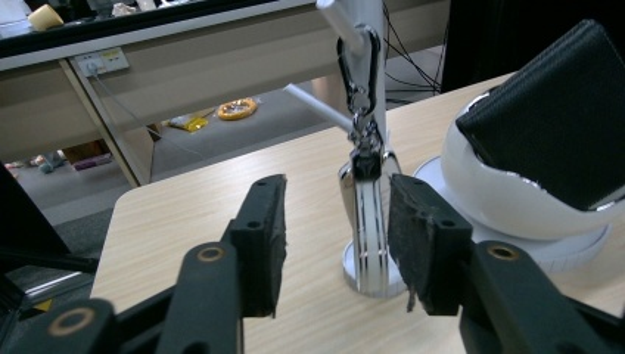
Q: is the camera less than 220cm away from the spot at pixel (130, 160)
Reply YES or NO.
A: YES
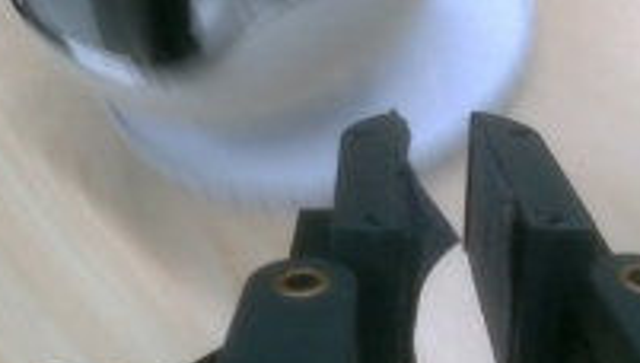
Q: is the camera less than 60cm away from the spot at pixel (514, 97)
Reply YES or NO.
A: YES
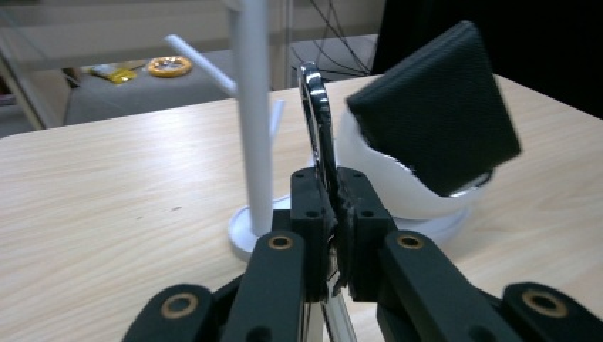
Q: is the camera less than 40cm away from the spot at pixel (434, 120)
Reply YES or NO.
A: YES
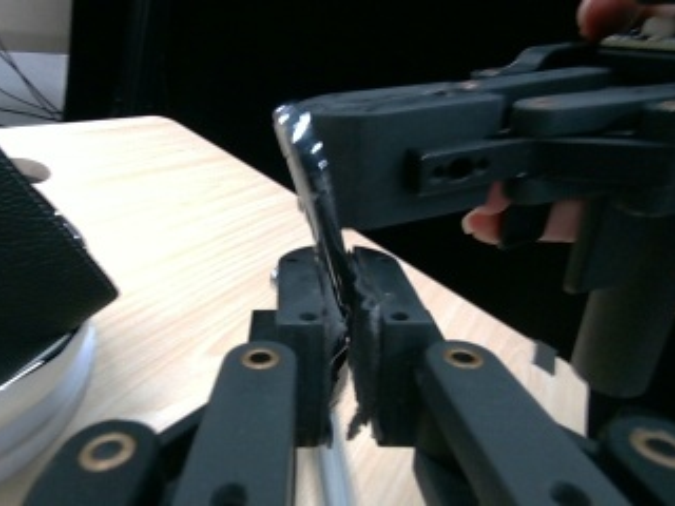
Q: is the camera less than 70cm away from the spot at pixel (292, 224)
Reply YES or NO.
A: YES
